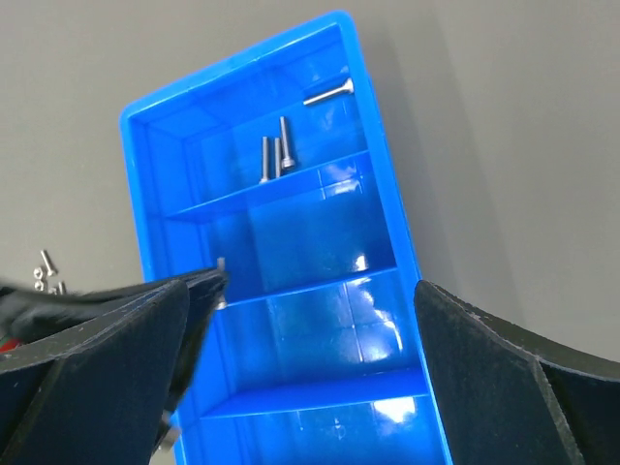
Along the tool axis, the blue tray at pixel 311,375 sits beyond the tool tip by 37 mm.
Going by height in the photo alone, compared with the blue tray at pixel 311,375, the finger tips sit higher.
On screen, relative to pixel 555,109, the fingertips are lower.
